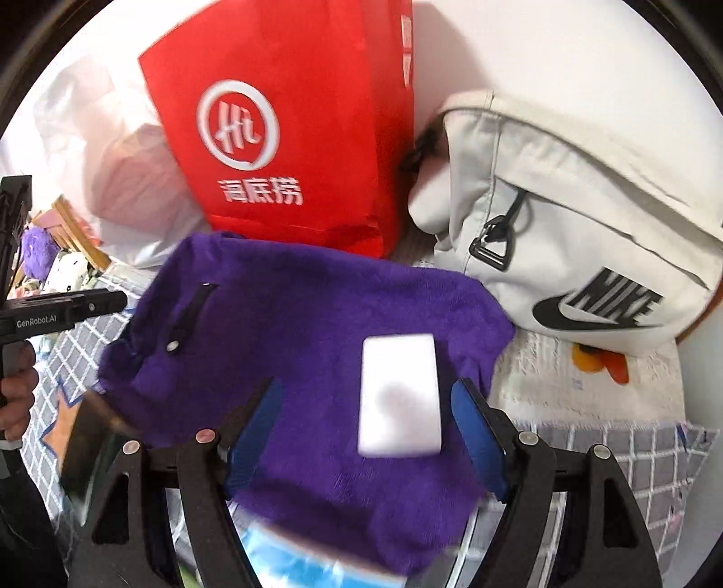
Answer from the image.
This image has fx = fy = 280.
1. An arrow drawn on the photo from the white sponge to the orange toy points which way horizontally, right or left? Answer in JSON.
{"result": "right"}
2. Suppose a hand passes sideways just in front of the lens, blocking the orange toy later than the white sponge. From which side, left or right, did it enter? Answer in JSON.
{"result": "left"}
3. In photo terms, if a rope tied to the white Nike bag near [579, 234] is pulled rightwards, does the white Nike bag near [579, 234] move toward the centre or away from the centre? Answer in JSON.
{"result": "away from the centre"}
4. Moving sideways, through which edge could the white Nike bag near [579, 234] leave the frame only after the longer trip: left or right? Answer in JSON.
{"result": "left"}
